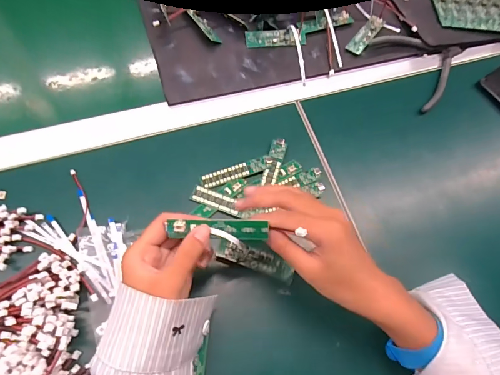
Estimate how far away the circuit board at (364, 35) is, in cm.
47.6
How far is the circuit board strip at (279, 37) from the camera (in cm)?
46.2
